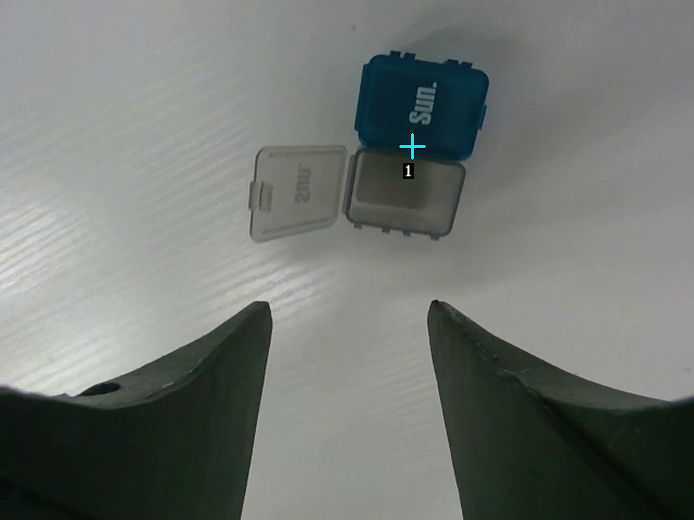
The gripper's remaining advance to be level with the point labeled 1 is 35 mm.
